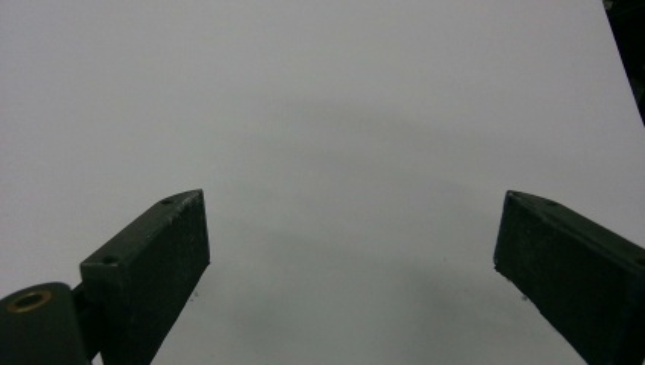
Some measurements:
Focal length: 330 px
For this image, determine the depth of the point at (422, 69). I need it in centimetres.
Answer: 17.4cm
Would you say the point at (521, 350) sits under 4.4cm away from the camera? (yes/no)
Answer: no
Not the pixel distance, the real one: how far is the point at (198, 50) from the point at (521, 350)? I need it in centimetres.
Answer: 19.2cm
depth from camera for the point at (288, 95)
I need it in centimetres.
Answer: 16.1cm
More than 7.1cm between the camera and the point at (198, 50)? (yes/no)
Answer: yes
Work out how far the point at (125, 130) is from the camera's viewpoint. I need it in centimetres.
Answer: 14.6cm
